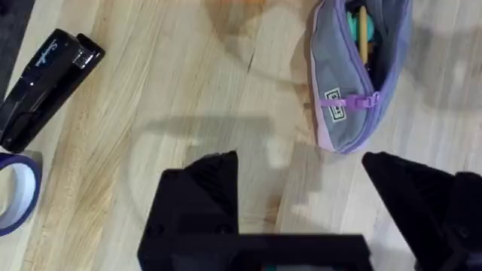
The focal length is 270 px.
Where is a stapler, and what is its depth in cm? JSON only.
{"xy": [45, 83], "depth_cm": 34.1}
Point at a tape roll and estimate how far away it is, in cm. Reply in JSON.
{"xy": [17, 193], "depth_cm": 36.2}
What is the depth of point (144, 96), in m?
0.385
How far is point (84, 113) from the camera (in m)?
0.381
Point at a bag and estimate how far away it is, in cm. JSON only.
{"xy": [354, 83], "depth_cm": 30.6}
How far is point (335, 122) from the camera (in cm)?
34.0
